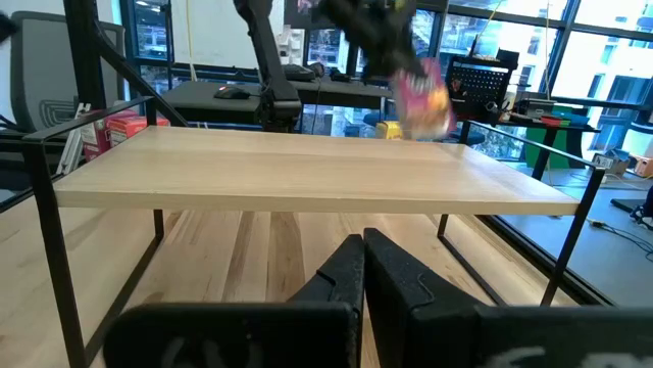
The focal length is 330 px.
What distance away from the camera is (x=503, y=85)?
7.715 ft

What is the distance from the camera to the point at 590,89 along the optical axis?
372.8 cm

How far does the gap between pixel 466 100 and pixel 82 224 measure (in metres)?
2.38

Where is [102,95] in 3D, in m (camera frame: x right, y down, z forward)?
(-0.463, -0.181, 0.660)

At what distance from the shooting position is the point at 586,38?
353.8cm

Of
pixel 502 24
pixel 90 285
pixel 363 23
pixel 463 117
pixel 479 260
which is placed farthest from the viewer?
pixel 502 24

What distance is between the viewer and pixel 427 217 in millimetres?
577

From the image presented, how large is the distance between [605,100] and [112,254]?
495.0cm

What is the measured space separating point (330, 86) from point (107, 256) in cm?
95.6

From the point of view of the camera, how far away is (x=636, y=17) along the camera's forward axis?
11.626 ft

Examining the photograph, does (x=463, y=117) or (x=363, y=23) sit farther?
(x=463, y=117)

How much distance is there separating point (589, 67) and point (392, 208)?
4605 mm

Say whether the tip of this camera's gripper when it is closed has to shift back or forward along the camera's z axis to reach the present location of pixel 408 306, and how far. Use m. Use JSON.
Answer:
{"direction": "back", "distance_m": 0.049}

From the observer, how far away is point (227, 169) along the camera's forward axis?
27.1 cm

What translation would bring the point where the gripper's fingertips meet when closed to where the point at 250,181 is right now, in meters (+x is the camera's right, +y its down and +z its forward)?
(-0.073, -0.022, 0.142)

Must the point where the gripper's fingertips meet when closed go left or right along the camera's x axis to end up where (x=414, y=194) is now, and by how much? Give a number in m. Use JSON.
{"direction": "right", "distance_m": 0.054}

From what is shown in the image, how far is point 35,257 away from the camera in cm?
37.1

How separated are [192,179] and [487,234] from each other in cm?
46.6

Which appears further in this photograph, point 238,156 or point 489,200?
point 238,156

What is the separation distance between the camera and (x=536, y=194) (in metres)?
0.29

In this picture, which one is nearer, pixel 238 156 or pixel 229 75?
pixel 238 156

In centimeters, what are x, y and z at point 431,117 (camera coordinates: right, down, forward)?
(10.5, -7.3, 35.3)

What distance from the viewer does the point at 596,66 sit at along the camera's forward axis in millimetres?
3648

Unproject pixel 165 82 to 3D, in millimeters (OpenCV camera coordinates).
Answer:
(-1611, -997, 3176)

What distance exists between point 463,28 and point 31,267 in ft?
13.27

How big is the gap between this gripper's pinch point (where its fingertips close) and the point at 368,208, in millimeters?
138

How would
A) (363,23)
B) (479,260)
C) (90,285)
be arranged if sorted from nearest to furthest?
(90,285)
(479,260)
(363,23)
